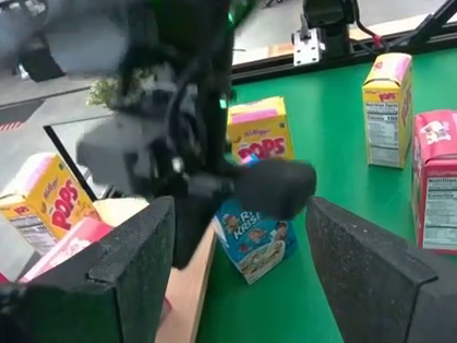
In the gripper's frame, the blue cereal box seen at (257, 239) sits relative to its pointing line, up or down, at 6.0 in down.
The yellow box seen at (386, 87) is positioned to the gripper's right.
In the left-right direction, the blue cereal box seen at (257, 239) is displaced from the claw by 1.5 in right.
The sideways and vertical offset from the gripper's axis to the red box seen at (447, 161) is 7.2 in right and 1.9 in down.
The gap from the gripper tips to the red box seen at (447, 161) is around 9.9 in.
